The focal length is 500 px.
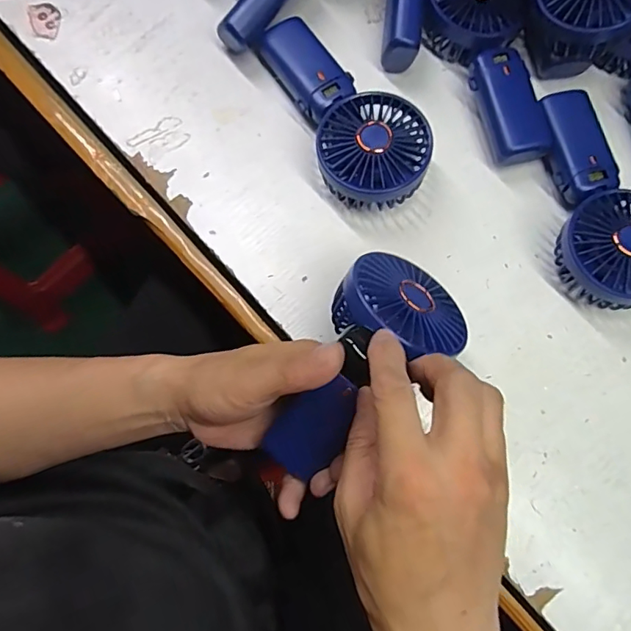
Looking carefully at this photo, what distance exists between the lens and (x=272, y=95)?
438 millimetres

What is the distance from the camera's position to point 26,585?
273mm

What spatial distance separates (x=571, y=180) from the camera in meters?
0.389

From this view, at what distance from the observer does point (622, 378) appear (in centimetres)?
37.8

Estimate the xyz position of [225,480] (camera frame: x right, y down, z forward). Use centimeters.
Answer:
(-9.4, 17.5, 53.0)

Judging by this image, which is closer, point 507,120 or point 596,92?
point 507,120

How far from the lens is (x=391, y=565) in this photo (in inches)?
8.35

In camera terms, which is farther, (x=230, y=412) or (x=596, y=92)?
(x=596, y=92)

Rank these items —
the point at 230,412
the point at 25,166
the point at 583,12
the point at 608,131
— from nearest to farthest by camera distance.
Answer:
the point at 230,412 → the point at 583,12 → the point at 608,131 → the point at 25,166

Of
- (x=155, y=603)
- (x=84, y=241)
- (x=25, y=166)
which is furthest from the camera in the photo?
(x=84, y=241)

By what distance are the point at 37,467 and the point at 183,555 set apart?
12.1cm

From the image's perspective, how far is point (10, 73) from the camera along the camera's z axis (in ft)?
1.654

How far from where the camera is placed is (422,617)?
8.20 inches

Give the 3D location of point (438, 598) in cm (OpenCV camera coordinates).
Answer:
(5.2, 12.0, 20.6)

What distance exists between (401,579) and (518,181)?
1.096 ft

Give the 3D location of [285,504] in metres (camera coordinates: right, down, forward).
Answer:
(-0.018, 0.113, 0.298)

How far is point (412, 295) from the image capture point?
0.313 metres

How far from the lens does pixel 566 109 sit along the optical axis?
0.407 m

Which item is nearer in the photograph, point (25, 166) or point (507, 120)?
point (507, 120)

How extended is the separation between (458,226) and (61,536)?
0.361 meters

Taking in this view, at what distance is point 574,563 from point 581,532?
0.022 metres

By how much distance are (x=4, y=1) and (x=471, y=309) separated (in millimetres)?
494

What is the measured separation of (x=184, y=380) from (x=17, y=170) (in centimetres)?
71.4
